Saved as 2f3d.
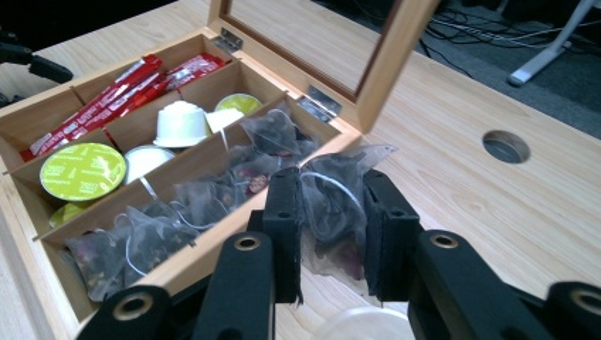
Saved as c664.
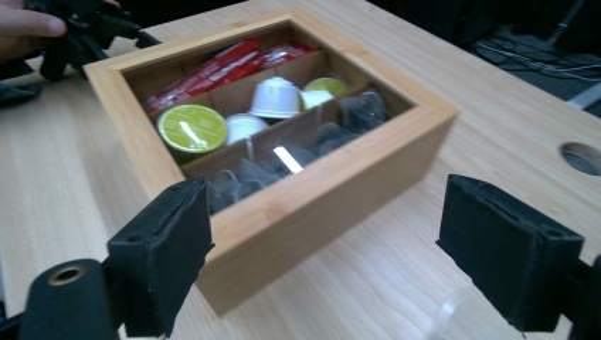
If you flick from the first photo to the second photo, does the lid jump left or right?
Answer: Right.
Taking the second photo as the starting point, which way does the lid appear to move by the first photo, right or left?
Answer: Left.
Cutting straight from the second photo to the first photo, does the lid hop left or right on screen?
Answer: Left.
